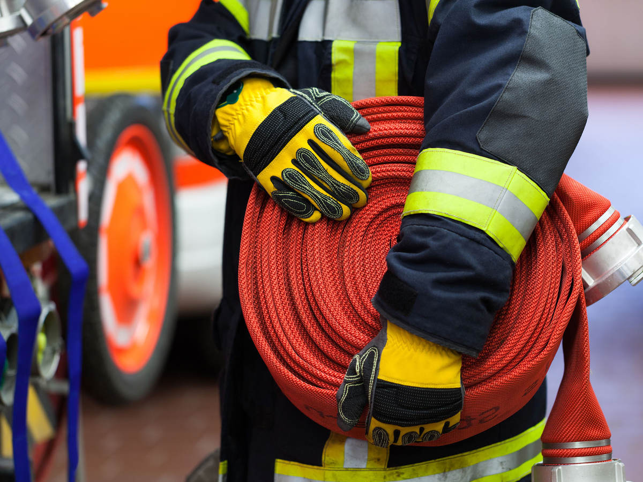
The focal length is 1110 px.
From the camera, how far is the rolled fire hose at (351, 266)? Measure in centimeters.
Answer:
131 cm or so.
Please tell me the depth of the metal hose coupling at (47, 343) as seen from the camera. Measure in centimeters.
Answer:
It's about 176 cm away.
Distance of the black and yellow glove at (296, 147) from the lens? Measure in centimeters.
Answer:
Roughly 129 cm.
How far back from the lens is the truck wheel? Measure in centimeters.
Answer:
268 cm, roughly.
